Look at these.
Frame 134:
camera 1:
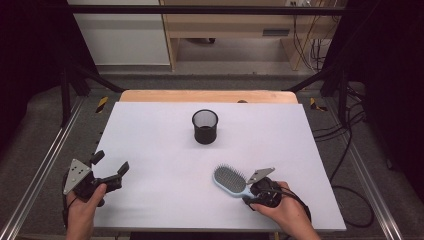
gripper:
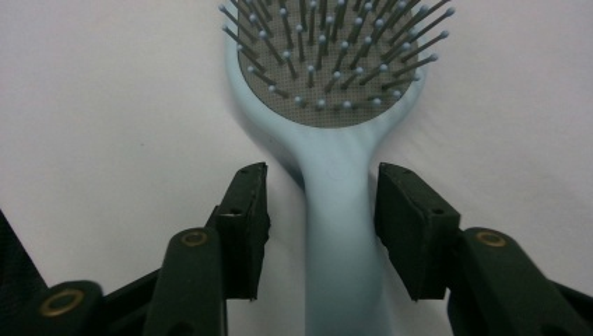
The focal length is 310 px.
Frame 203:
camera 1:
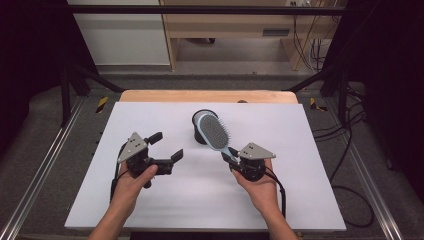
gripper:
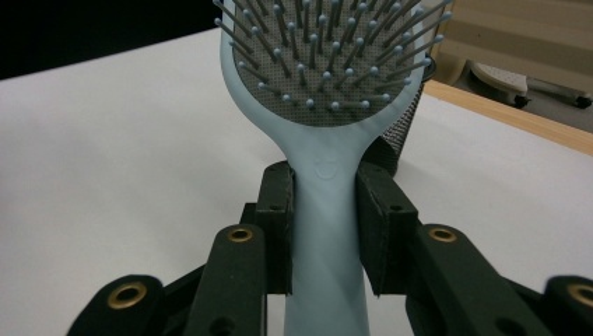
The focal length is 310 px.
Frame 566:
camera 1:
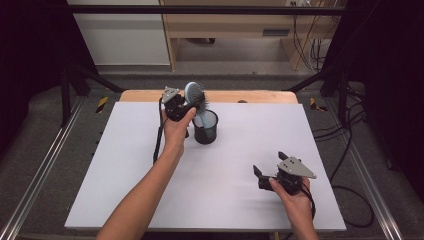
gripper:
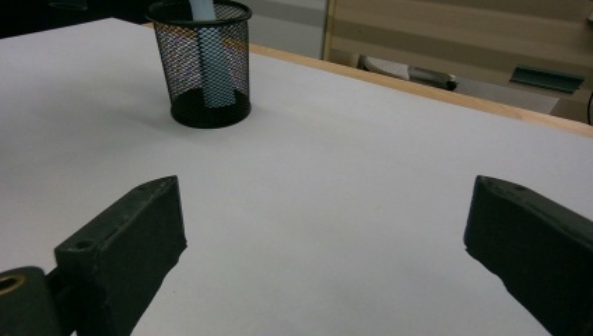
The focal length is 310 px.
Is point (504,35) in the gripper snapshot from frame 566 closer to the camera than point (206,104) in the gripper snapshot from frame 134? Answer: No
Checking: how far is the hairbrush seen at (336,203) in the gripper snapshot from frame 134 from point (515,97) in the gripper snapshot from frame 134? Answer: 0.091 meters
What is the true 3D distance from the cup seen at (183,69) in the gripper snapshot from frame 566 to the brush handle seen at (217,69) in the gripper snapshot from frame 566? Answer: 0.028 meters
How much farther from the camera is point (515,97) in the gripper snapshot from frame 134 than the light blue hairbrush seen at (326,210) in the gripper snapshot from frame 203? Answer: 0.030 meters
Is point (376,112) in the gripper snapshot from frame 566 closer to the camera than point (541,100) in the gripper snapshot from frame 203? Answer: Yes
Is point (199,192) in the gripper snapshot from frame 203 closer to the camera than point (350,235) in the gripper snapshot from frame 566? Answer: No
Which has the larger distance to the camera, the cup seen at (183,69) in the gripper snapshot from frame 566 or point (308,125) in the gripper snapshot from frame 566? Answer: Point (308,125) in the gripper snapshot from frame 566
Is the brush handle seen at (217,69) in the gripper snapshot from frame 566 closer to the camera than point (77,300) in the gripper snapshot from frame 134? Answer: No
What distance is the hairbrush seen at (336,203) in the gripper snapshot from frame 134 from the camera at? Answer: 0.087 meters
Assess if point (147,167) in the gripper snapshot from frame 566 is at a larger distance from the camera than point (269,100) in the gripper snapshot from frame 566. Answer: No
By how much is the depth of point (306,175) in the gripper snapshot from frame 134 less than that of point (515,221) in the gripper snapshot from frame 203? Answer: 0.142 meters
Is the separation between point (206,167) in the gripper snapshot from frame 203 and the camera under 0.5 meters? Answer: Yes
